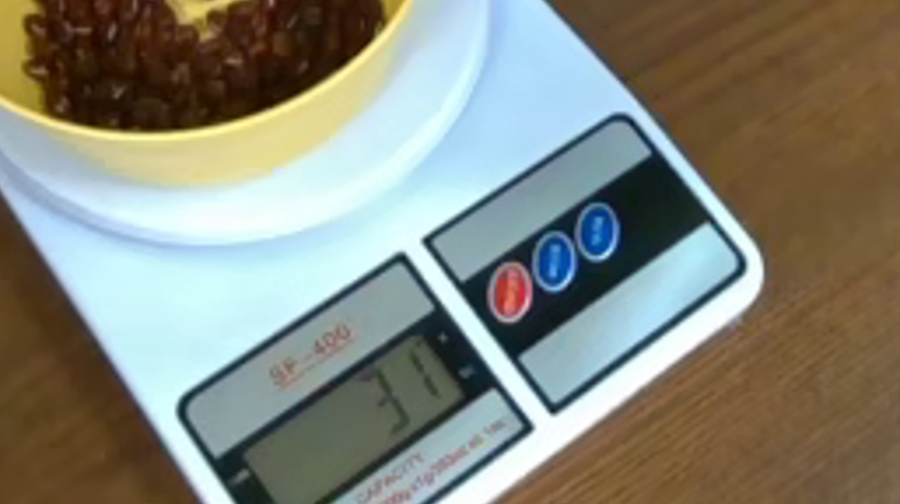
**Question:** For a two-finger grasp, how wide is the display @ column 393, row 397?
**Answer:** 0.020 meters

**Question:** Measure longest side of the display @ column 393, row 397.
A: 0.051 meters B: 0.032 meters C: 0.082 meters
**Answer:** A

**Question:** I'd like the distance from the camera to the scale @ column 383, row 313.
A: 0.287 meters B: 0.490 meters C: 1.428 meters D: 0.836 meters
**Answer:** A

